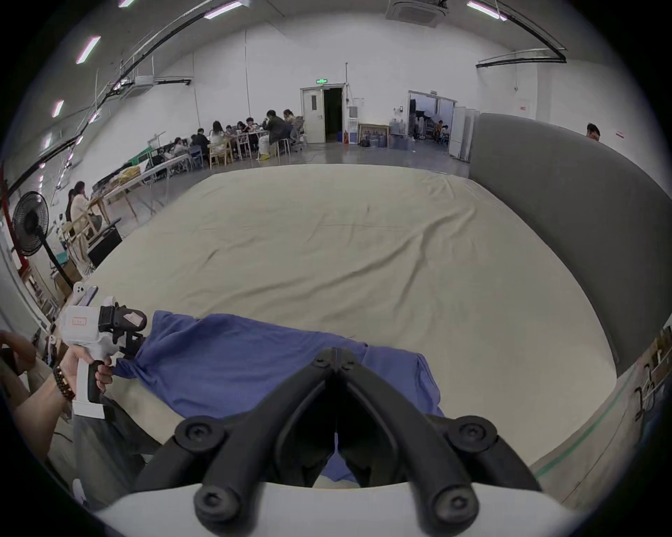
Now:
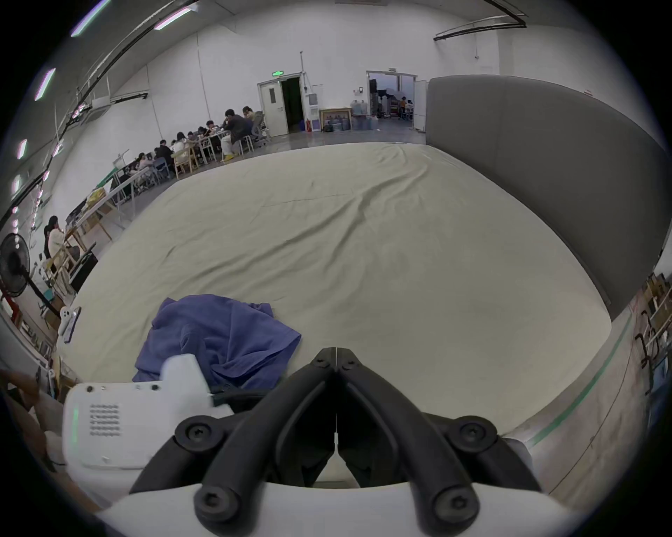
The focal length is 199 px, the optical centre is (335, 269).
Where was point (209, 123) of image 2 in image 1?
[249, 120]
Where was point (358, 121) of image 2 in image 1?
[395, 139]
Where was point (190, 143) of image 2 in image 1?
[228, 136]
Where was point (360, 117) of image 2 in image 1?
[397, 137]
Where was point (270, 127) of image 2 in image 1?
[308, 133]
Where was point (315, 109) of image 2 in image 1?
[354, 122]
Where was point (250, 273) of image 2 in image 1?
[313, 302]
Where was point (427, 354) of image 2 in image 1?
[479, 401]
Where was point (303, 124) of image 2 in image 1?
[340, 135]
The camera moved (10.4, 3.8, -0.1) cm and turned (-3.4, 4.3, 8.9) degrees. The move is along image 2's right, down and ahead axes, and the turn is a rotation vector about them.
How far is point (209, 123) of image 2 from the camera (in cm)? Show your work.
In image 1: (249, 120)
Lens distortion: too large to triangulate
Depth ≈ 414.8 cm
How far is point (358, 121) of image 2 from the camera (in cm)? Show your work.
In image 1: (395, 139)
Lens distortion: too large to triangulate
Depth ≈ 506.6 cm
